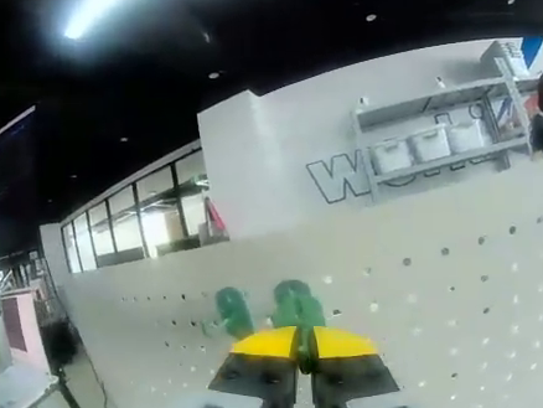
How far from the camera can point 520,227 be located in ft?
0.367

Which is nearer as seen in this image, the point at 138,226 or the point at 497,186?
the point at 497,186

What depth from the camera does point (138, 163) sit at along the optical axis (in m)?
4.033

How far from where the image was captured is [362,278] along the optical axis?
0.154 meters

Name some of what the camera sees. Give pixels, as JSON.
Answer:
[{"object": "green hook assembly", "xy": [299, 306]}]

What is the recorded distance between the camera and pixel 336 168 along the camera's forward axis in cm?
259.0

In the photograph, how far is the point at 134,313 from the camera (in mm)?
240

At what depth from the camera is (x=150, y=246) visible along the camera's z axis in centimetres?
432.0

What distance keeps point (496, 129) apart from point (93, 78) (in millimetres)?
4004

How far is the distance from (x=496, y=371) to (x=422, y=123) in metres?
2.592

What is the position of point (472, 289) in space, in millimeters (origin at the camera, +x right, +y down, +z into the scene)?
(127, 56, 126)

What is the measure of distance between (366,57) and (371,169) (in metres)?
1.492

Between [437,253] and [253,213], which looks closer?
[437,253]

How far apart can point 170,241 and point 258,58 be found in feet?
10.154

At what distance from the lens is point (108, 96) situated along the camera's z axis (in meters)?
2.229

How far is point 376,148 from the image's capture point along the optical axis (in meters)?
1.838

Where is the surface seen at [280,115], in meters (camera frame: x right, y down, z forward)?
(0.091, -0.980, 2.818)

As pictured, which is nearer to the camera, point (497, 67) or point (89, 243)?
point (497, 67)
